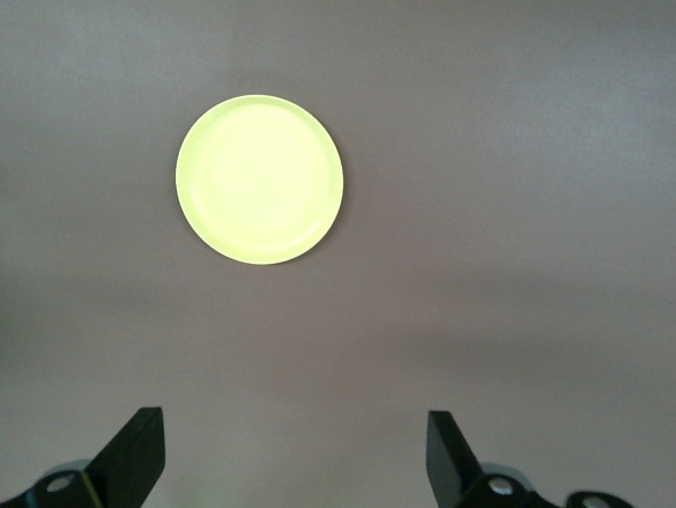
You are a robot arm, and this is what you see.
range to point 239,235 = 521 millimeters.
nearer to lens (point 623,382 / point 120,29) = Point 120,29.
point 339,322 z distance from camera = 549 millimeters.
